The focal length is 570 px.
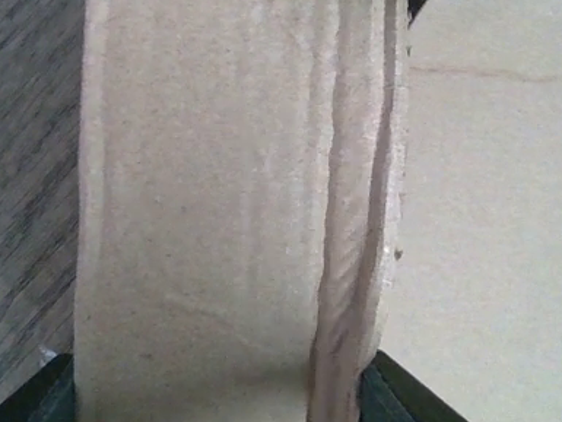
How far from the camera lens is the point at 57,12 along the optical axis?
0.489 feet

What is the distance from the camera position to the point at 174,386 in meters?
0.081

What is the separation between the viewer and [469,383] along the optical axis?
0.192 m

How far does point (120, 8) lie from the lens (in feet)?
0.240

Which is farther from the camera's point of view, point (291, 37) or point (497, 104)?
point (497, 104)

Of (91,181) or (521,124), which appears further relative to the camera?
(521,124)

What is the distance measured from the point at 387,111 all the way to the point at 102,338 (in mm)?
50

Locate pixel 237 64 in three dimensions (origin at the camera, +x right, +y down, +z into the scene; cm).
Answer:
(-0.6, -2.0, 7.7)

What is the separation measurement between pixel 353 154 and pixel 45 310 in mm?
113

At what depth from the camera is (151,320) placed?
0.258 ft

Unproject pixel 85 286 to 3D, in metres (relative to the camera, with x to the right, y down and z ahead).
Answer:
(-0.027, 0.010, 0.076)

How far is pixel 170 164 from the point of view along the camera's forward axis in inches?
3.01

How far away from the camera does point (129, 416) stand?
0.080m

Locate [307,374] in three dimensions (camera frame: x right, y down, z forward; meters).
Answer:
(0.004, 0.023, 0.084)

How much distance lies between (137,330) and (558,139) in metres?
0.159

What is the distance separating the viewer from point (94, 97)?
2.89 inches

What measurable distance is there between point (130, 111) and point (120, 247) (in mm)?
18

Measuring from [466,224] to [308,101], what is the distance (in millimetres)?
120

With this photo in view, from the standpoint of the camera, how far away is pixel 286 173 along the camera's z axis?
80mm

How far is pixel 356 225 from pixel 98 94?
1.56 inches

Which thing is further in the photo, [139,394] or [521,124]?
[521,124]
